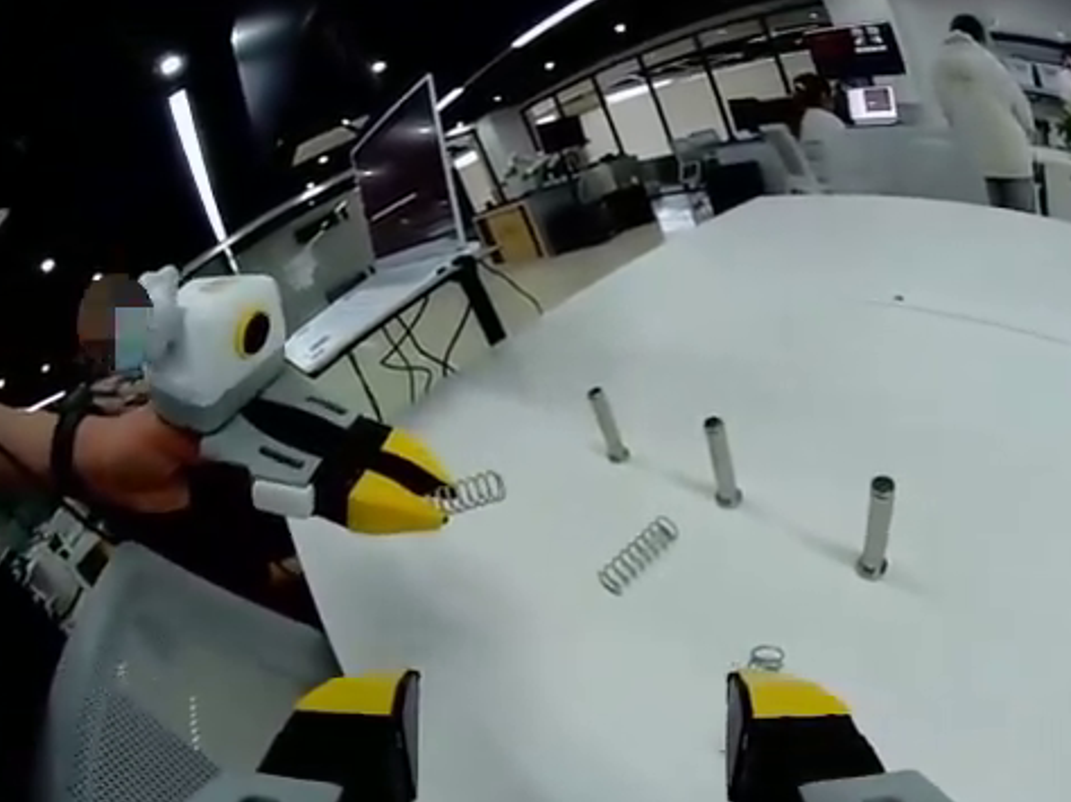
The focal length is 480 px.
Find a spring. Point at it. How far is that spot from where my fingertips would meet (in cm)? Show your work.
Where the fingertips would meet: pixel (577, 689), depth ≈ 12.5 cm
Spring: pixel (663, 529), depth ≈ 28.3 cm
Ahead = object depth - fingertip depth = 28.3 - 12.5 = 15.8 cm
Right of the fingertips ≈ 5.6 cm
Down from the fingertips ≈ -2.7 cm
Distance = sqrt(ahead^2 + right^2 + down^2) = sqrt(15.8^2 + 5.6^2 + (-2.7)^2) = 17.0 cm
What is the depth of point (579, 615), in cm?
25.6
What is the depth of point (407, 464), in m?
0.24
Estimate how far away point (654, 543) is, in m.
0.28
